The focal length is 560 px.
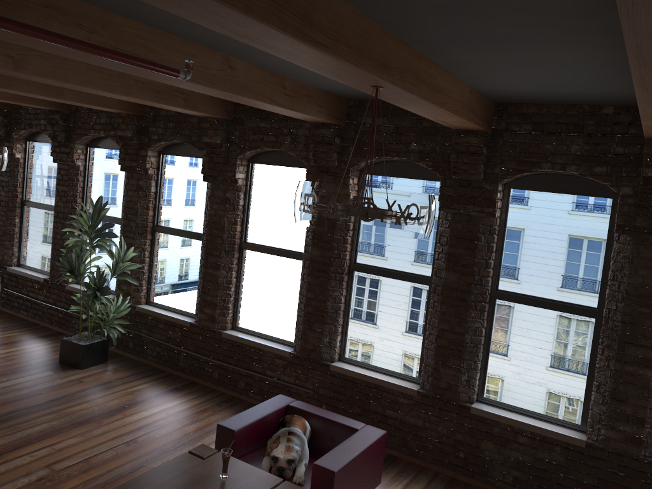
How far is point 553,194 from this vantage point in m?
4.89

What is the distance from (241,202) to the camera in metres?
6.53

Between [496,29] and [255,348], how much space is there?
180 inches

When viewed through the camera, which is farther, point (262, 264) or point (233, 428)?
point (262, 264)

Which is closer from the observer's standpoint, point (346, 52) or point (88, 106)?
point (346, 52)

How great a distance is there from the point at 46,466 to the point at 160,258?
10.1 ft

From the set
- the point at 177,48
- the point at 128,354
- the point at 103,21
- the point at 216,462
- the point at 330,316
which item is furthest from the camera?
the point at 128,354

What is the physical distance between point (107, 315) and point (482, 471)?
473 centimetres

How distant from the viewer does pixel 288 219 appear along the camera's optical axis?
6306mm

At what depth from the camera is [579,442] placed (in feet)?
15.1

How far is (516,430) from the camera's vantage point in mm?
4869

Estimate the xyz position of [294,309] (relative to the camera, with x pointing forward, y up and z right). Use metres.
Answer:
(6.25, -1.01, -0.35)

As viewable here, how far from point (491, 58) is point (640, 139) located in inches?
70.2

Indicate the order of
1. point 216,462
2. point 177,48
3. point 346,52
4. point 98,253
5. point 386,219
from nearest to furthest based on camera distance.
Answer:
point 346,52, point 386,219, point 177,48, point 216,462, point 98,253

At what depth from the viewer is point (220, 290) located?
21.6 ft

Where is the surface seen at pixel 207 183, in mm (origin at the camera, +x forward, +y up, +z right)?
(6753, 416, -1422)

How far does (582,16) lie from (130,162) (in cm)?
605

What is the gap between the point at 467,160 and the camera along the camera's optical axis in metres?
4.85

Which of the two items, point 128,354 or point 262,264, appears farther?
point 128,354

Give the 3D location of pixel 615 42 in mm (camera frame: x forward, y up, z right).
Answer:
(2771, 862, 1422)

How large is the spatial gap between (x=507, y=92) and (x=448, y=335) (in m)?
2.23

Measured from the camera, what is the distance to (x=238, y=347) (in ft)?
21.1

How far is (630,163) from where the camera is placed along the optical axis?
14.4ft
